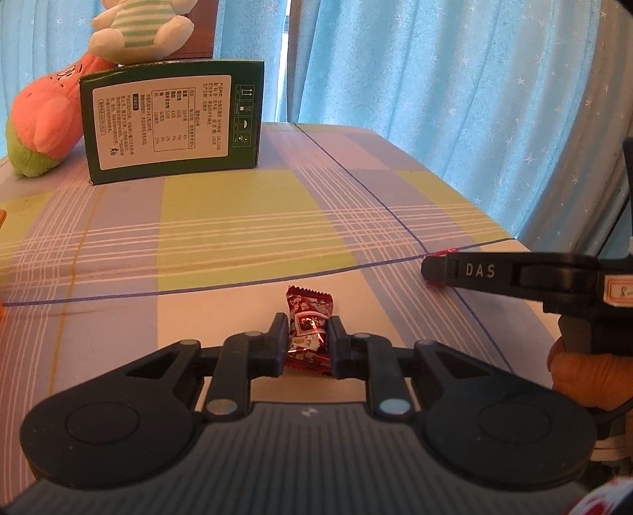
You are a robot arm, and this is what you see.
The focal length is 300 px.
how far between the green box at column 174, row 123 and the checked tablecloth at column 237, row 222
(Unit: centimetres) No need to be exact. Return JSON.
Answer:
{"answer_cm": 14}
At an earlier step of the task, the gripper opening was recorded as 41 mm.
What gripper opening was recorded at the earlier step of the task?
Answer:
The recorded gripper opening was 41 mm.
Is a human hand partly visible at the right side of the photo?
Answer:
Yes, part of a hand is visible at the right side of the photo.
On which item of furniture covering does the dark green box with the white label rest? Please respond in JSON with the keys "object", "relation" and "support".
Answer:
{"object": "dark green box", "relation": "on", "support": "checked tablecloth"}
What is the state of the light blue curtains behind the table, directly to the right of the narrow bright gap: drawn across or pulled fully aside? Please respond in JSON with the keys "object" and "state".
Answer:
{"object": "light blue curtains", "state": "drawn across"}
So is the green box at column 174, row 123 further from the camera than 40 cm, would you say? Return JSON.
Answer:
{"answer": false}
